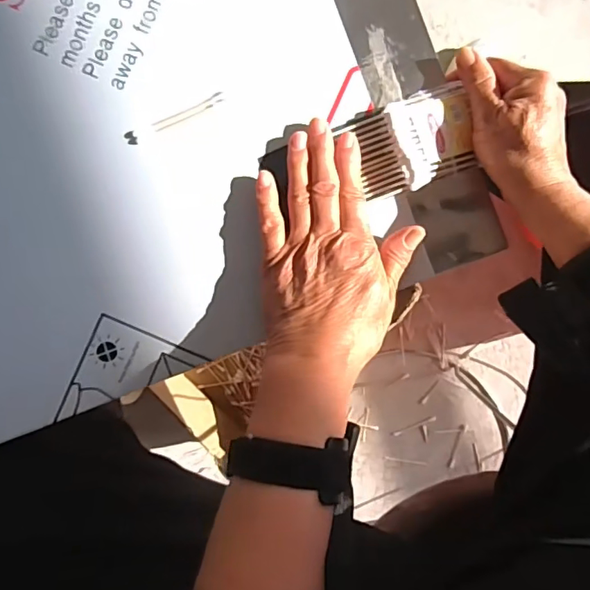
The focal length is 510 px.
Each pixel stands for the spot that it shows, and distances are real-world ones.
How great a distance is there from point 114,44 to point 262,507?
0.313 metres

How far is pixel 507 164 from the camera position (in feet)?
1.033

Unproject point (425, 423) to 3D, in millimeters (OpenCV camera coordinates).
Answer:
(214, 207, 834)

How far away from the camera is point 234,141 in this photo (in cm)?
35.1

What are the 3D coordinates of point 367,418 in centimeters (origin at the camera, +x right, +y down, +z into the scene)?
(11.7, 19.5, 82.6)

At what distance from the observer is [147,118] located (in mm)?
350

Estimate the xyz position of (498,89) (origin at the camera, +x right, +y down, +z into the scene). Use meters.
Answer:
(0.140, -0.141, 0.327)

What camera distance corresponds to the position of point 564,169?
31.6 centimetres

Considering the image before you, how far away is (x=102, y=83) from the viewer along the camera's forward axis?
349 millimetres

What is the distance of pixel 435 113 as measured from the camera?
337mm

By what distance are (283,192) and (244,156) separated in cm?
3.9

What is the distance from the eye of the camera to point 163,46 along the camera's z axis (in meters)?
0.346

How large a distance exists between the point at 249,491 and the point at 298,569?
44mm

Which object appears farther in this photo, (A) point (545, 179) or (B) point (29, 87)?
(B) point (29, 87)

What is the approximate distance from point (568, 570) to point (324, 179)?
282mm

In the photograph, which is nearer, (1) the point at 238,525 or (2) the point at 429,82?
(1) the point at 238,525

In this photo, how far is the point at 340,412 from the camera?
0.307 metres

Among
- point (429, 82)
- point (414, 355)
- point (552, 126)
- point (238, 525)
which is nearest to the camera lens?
point (238, 525)

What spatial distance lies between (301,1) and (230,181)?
0.458ft

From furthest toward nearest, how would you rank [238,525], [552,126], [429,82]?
[429,82] → [552,126] → [238,525]

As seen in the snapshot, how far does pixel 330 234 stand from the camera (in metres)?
0.335

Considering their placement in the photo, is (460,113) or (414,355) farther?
(414,355)

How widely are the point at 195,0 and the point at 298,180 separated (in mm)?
147
